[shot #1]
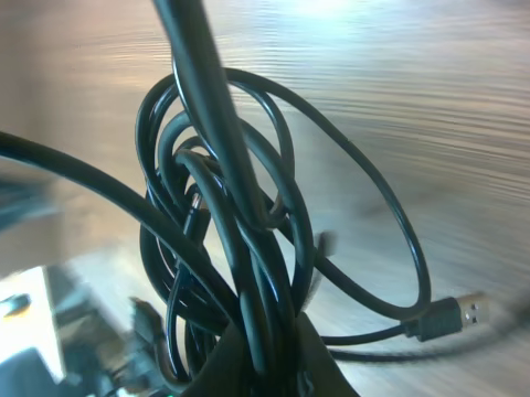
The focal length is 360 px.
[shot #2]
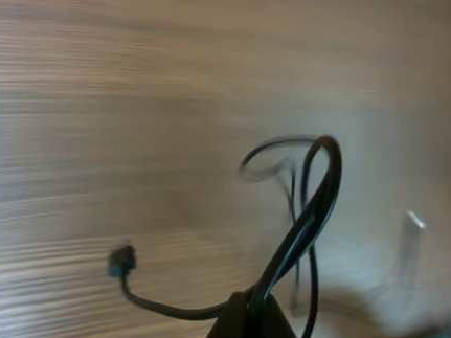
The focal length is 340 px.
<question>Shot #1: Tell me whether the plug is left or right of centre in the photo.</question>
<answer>right</answer>
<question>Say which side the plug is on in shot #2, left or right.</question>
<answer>left</answer>
